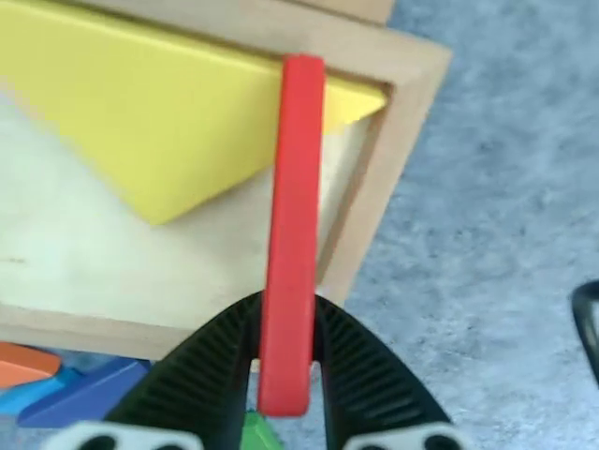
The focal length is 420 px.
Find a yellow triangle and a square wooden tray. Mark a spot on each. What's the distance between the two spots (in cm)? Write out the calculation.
Yellow triangle: pixel (160, 121), depth ≈ 9.6 cm
Square wooden tray: pixel (392, 170), depth ≈ 10.7 cm
Difference in the image plane ≈ 5.6 cm
Depth difference = 10.7 - 9.6 = 1.1 cm
Distance = sqrt(difference in the image plane^2 + depth difference^2) = sqrt(5.6^2 + 1.1^2) = 5.7 cm
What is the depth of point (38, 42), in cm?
8.5
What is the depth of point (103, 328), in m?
0.142
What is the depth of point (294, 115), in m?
0.082
